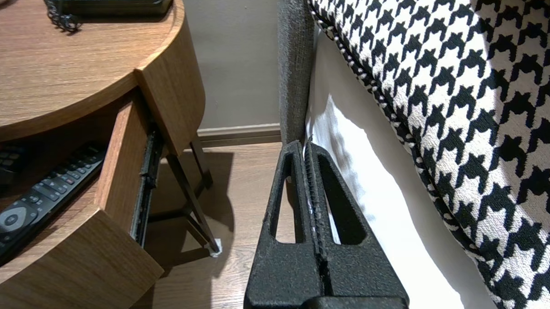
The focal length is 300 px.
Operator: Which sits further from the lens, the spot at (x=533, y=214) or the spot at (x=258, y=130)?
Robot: The spot at (x=258, y=130).
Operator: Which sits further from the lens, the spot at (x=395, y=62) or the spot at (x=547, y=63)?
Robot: The spot at (x=395, y=62).
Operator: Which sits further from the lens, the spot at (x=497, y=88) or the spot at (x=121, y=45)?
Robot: The spot at (x=121, y=45).
